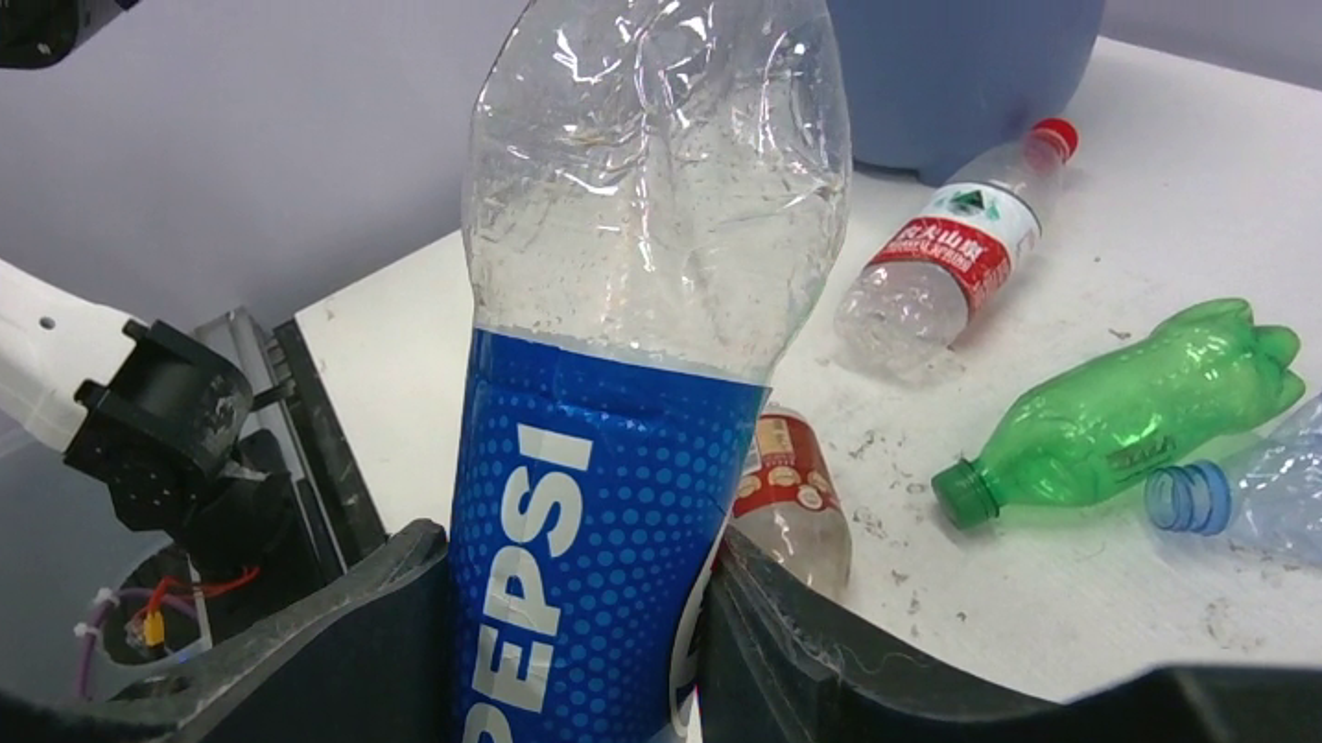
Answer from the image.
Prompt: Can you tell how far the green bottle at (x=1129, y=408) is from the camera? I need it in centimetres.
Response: 35.3 centimetres

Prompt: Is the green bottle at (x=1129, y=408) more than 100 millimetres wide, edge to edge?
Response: No

